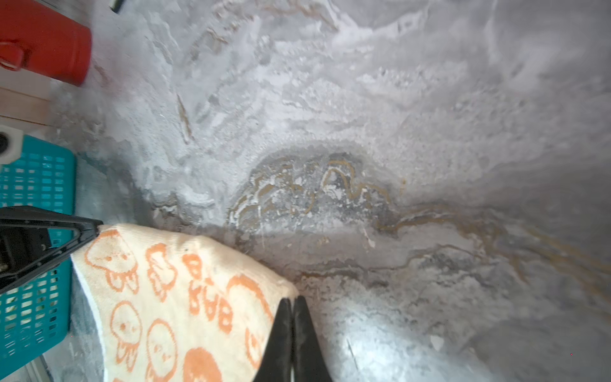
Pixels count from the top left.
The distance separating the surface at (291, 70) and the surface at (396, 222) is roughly 11 centimetres.
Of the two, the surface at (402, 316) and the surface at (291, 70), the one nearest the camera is the surface at (402, 316).
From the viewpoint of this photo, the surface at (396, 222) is 10 centimetres away.
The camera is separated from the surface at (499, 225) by 9 centimetres.
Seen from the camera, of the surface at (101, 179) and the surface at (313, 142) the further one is the surface at (101, 179).
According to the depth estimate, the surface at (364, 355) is 11 centimetres from the camera.
